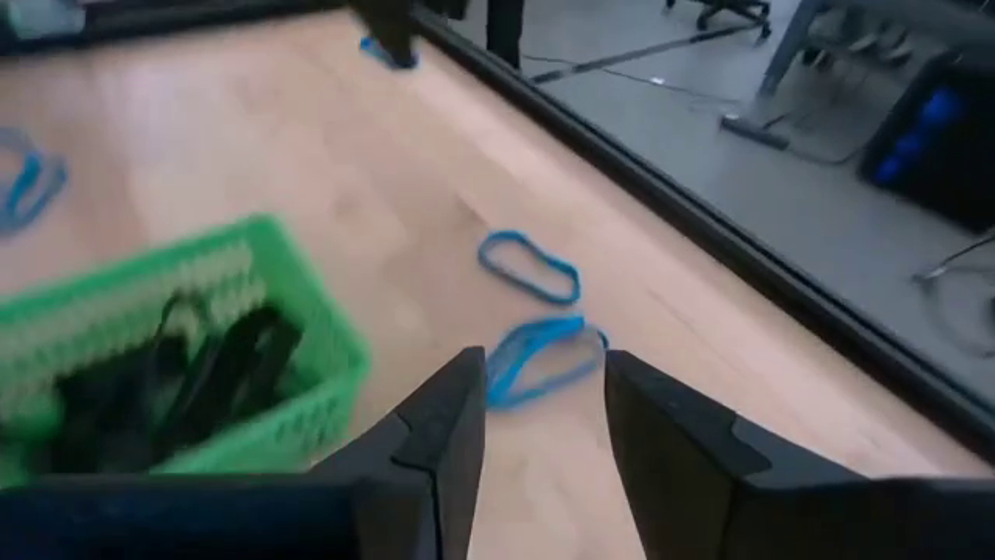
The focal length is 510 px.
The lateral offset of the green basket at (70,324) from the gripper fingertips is 8 in left.
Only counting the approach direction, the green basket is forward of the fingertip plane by 4 in.
